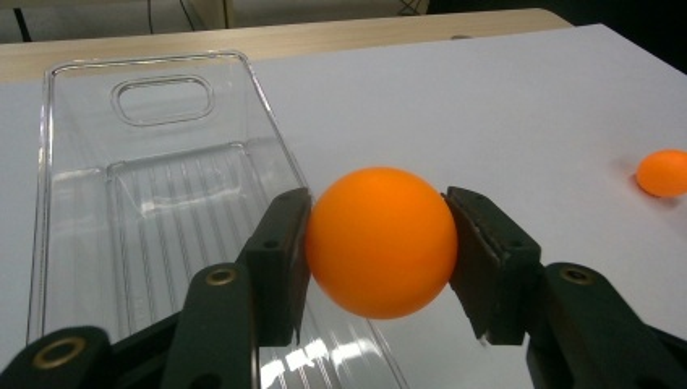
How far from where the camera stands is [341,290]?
2.99 inches

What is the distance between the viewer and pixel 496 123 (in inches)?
13.10

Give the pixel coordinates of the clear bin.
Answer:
(80, 201)

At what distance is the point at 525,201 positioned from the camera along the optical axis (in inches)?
10.83

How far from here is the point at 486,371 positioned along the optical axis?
0.623ft

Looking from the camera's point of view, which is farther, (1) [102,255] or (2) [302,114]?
(2) [302,114]

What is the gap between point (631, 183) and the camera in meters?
0.309

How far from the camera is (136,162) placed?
23.7 centimetres

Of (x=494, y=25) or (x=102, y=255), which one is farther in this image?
(x=494, y=25)

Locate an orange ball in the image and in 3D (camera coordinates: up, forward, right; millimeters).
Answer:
[381, 242], at (-9, 68, 7)

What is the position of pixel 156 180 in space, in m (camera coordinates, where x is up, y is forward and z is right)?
(0.009, 0.230, -0.123)

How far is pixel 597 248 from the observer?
0.256 metres

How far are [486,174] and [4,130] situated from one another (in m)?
0.354

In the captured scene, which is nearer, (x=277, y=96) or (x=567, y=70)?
(x=277, y=96)

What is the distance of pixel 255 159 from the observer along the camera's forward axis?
0.844 ft

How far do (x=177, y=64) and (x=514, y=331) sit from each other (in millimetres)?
213

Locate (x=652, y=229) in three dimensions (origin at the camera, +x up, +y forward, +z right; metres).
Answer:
(-0.028, 0.278, 0.246)

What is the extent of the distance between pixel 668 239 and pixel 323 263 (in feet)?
1.072

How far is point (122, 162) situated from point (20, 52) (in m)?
0.201
